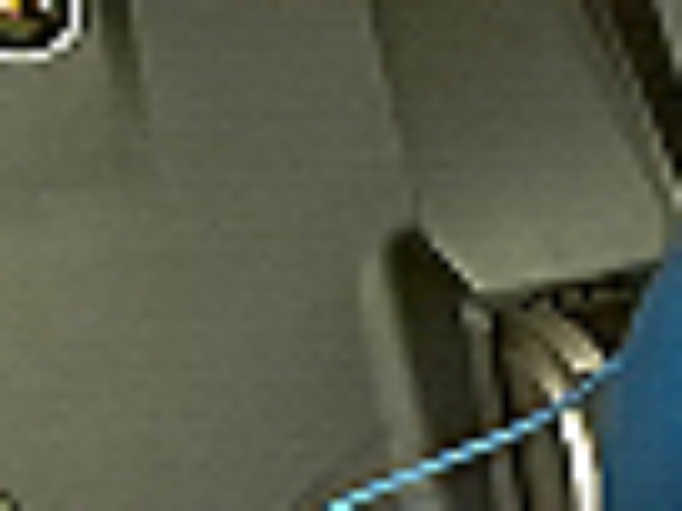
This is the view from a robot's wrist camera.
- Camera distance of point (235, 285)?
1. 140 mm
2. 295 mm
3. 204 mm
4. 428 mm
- 4.
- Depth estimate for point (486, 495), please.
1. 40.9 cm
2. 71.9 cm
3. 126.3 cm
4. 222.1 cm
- 1.
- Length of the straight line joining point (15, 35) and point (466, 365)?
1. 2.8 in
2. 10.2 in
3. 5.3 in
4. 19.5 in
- 2.
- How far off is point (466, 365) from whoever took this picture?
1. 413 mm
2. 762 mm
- 1.
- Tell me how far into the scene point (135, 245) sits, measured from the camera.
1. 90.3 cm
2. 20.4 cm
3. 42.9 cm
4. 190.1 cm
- 3.
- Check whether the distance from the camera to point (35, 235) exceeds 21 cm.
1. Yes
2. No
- 1.
